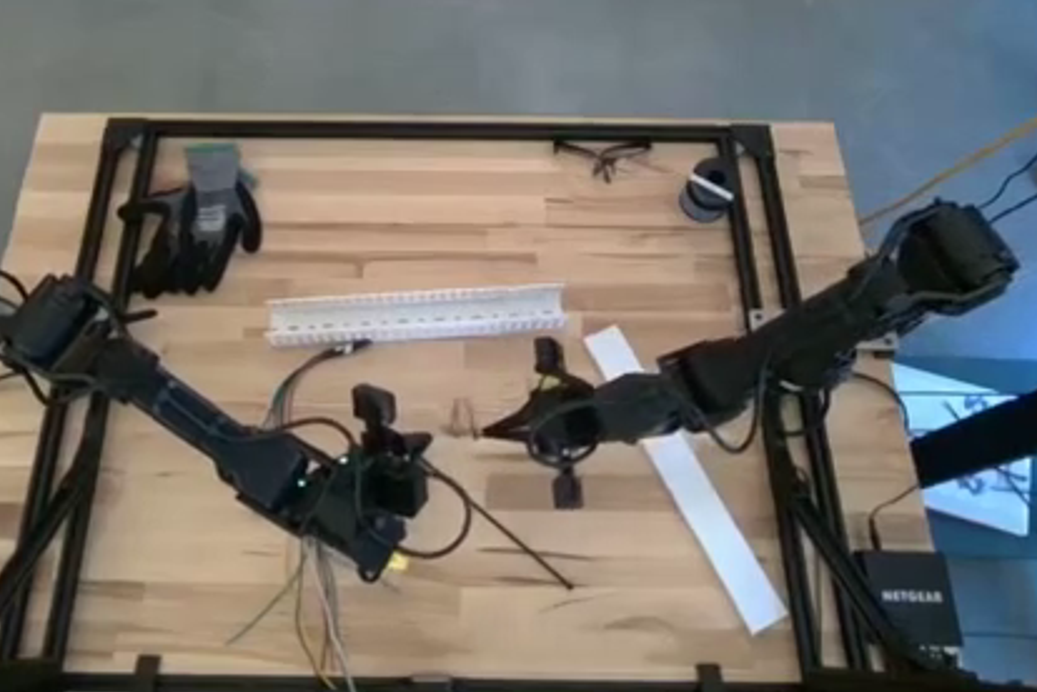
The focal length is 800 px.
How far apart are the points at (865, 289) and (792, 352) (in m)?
0.087
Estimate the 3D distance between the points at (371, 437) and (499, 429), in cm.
14.2
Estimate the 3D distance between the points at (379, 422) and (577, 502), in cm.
22.3
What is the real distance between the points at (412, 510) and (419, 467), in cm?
4.4
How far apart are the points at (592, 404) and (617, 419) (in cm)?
8.2
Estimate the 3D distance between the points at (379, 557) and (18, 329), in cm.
39.0
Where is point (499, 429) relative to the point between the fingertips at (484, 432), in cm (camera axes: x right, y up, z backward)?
1.6, 0.4, 0.7
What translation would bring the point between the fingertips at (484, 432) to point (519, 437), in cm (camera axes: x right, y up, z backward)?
3.6, 0.1, 3.0
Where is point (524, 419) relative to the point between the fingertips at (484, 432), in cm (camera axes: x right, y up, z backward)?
4.2, 2.0, 2.8
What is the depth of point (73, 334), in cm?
69.6
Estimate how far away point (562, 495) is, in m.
0.813
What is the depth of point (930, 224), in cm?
70.1
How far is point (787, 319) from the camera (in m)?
0.742
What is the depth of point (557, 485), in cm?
81.7
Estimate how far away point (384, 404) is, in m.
0.858
